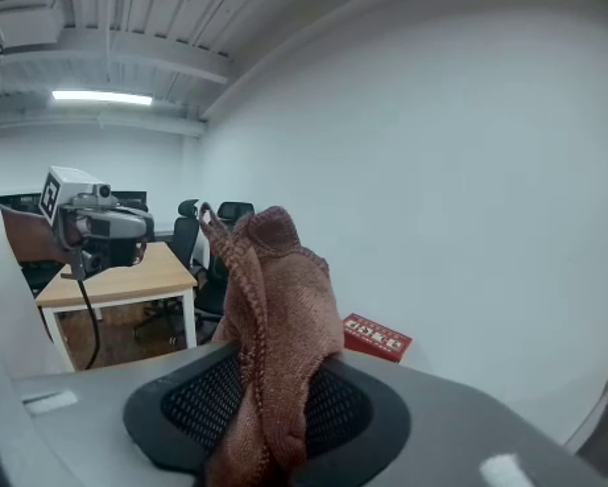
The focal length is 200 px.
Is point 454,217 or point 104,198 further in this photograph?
point 454,217

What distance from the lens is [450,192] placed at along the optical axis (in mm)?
705

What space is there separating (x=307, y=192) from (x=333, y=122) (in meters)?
0.44

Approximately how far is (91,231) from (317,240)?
108.9cm

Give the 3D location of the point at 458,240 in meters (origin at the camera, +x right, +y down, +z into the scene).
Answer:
(0.601, -0.015, 0.695)

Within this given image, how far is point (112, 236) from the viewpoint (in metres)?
0.20

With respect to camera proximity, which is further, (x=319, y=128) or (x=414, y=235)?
(x=319, y=128)

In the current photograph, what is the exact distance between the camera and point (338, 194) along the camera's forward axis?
1090 mm

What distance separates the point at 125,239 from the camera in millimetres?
223

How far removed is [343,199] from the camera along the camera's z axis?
1.07 meters

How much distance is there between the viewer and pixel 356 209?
3.331ft

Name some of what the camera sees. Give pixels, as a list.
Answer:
- cloth (268, 302)
- box (375, 335)

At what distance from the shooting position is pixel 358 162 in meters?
0.99

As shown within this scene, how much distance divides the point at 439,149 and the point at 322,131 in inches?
26.32

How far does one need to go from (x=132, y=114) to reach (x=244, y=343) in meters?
3.49

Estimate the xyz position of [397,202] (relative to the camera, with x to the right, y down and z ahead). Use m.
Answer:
(0.421, -0.183, 0.866)

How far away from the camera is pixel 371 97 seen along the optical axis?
0.89 metres

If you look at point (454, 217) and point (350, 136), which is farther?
point (350, 136)
